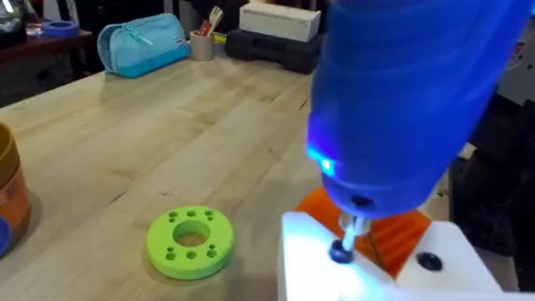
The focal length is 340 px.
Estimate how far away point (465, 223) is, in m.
0.42
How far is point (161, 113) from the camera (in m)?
0.60
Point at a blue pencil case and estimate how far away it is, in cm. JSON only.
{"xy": [142, 45], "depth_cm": 70.5}
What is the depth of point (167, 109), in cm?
61.6
